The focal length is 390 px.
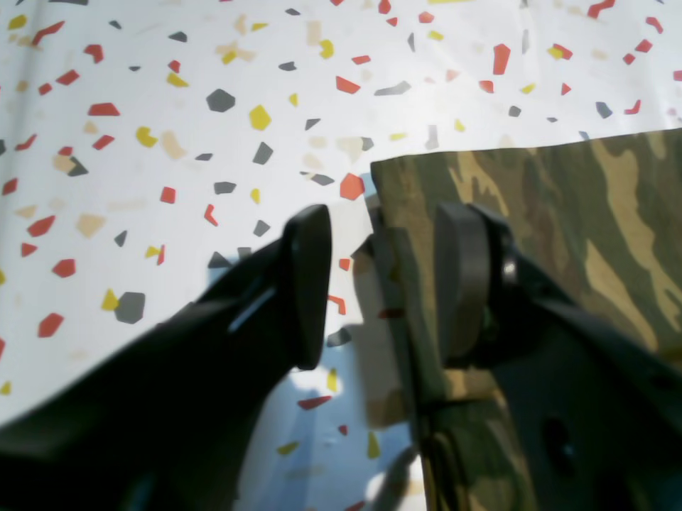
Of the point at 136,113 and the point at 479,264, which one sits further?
the point at 136,113

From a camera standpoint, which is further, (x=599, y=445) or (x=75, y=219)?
(x=75, y=219)

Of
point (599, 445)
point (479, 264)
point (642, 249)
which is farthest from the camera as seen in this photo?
point (642, 249)

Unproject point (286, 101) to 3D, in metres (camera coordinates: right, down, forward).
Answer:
(-0.028, -0.081, 0.211)

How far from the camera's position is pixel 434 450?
14.7cm

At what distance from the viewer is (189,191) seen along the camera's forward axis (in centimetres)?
20.1

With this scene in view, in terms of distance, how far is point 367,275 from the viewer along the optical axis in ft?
0.59

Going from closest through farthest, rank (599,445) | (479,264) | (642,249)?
(599,445), (479,264), (642,249)

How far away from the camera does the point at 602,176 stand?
17.4cm

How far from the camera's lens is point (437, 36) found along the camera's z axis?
21.3 centimetres

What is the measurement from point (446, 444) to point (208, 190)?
0.521 feet

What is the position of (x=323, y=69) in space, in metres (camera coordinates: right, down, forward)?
(-0.009, -0.101, 0.214)

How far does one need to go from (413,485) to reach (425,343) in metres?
0.06

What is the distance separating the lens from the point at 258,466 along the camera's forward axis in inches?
6.41

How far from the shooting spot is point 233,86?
0.22 meters

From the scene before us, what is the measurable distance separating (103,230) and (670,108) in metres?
0.30

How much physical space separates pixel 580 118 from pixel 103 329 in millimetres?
254

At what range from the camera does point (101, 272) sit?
19.3 cm

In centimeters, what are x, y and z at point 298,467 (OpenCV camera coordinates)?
(-1.7, 8.7, 16.1)

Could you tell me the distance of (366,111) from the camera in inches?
8.05

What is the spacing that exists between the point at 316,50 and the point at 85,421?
214 millimetres

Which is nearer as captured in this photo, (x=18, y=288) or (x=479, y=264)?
(x=479, y=264)

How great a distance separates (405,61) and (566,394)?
0.649 ft
